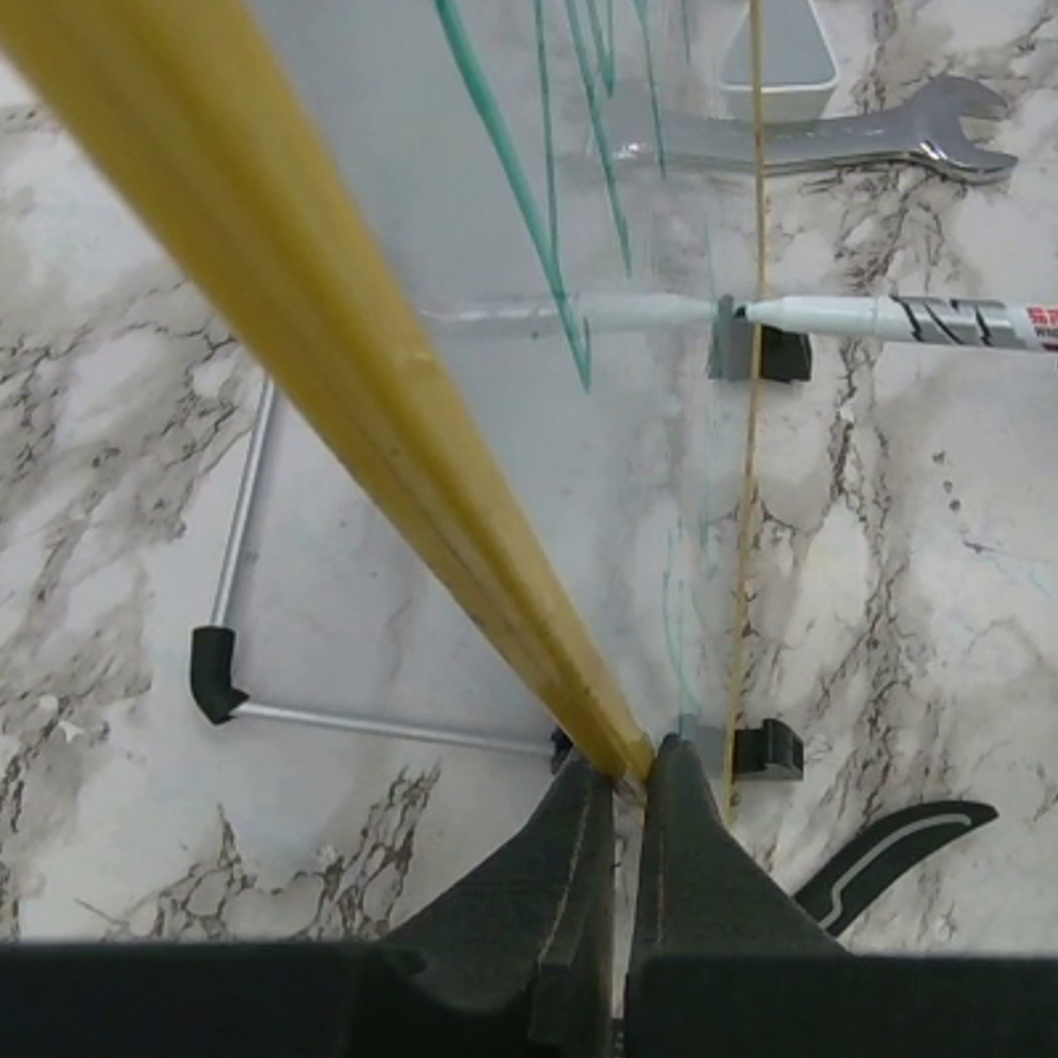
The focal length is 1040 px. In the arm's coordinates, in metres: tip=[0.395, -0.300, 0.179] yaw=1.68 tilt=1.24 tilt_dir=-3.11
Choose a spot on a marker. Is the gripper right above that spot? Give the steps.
Marker: pixel (921, 319)
Going straight down, the gripper lands at: (526, 891)
Error right in the image ≈ 0.066 m
Error up in the image ≈ 0.109 m
Image right, in the arm's axes = (cos(yaw), sin(yaw)) = (cos(1.68), sin(1.68)) = (-0.109, 0.994)
Image up, in the arm's axes = (-sin(yaw), cos(yaw)) = (-0.994, -0.109)
Move = error right * image right + error up * image up = 0.066 * (-0.109, 0.994) + 0.109 * (-0.994, -0.109) = (-0.116, 0.054) m
Goal = tip + move = (0.395, -0.300) + (-0.116, 0.054) = (0.279, -0.246) m
Distance to move = sqrt((-0.116)^2 + 0.054^2) = 0.128 m
Lined up (within 0.02 m)? 0.128 >= 0.02, so no
